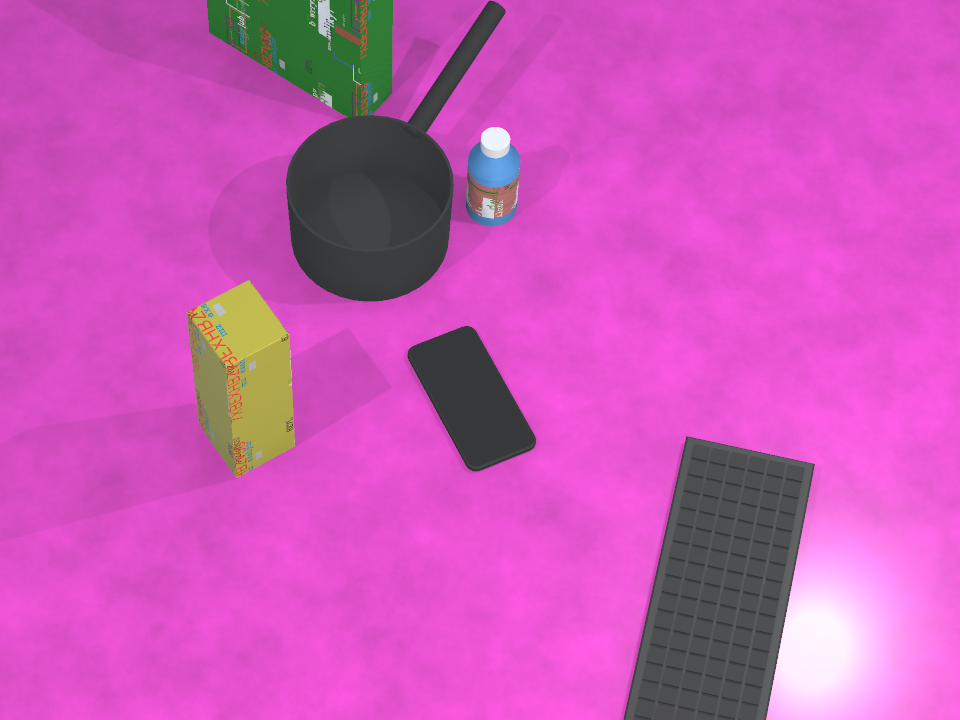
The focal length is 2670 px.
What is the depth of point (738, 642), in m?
2.529
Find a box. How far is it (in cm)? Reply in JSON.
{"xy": [242, 378], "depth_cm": 248.0}
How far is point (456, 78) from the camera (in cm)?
276.4
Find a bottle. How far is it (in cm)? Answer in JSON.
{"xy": [493, 179], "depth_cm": 272.3}
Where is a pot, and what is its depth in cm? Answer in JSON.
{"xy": [379, 192], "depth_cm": 280.6}
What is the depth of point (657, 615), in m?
2.542
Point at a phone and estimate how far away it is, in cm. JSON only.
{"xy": [471, 398], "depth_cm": 267.2}
